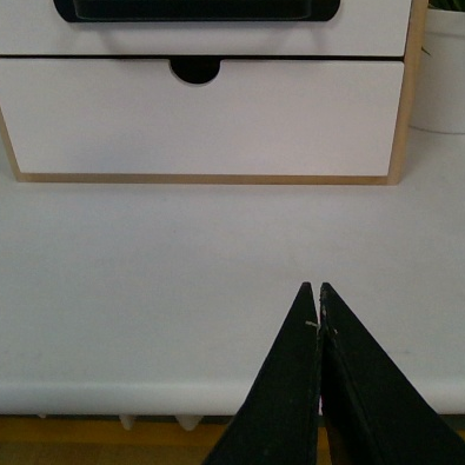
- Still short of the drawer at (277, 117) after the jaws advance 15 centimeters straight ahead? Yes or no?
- yes
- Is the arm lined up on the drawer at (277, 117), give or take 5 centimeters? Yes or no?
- no
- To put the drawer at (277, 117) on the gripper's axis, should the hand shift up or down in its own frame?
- down
